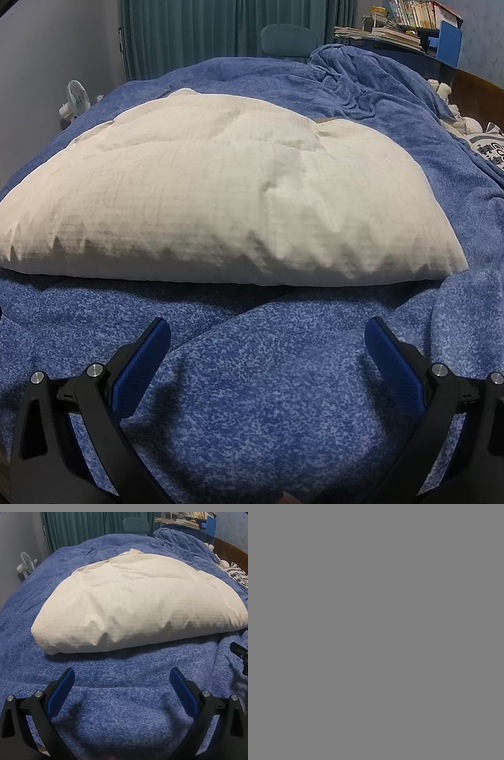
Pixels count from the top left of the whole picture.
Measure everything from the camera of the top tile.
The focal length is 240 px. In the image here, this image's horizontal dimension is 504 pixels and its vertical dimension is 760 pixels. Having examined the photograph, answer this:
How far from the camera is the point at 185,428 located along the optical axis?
0.298 feet

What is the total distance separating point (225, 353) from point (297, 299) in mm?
65

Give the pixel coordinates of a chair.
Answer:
(287,39)

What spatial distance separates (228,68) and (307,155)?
848 millimetres

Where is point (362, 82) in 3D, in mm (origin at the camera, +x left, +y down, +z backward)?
(-382, -614, -628)

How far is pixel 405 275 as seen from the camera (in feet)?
0.493

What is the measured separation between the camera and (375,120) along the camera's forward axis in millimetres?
494

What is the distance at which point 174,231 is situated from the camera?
0.146 m

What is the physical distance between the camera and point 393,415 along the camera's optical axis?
0.084 m

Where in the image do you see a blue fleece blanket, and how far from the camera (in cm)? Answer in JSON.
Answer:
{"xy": [268, 388], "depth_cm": 11.2}

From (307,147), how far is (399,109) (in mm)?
523

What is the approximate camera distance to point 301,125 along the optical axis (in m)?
0.253

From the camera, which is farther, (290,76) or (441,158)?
(290,76)

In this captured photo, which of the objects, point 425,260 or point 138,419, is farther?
point 425,260

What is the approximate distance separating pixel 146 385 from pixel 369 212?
16.3cm

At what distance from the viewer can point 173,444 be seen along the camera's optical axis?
8.2 cm

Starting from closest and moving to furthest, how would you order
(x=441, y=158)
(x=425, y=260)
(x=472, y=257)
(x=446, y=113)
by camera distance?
1. (x=425, y=260)
2. (x=472, y=257)
3. (x=441, y=158)
4. (x=446, y=113)

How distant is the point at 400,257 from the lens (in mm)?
143

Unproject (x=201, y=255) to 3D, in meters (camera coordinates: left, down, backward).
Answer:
(0.032, 0.002, -0.149)
